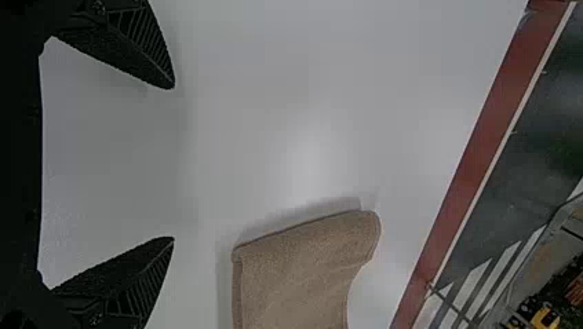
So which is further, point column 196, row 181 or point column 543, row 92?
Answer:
Point column 543, row 92.
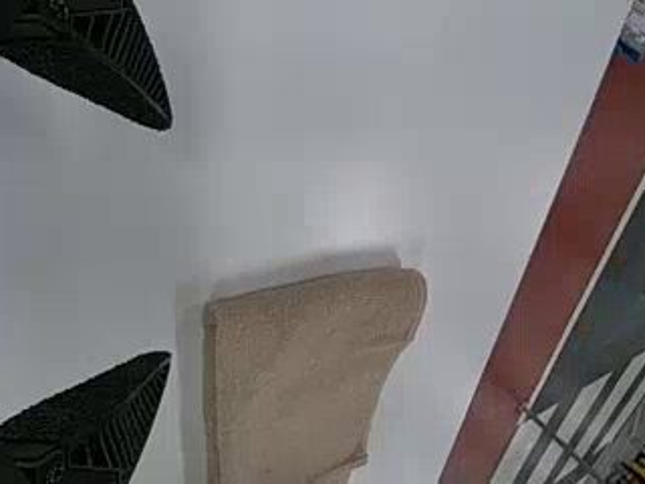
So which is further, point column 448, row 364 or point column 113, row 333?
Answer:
Point column 448, row 364.
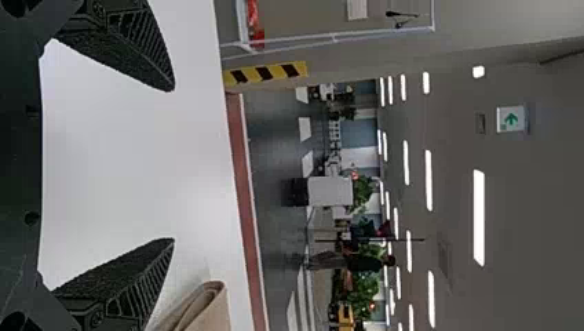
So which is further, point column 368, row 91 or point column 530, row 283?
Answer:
Point column 368, row 91.
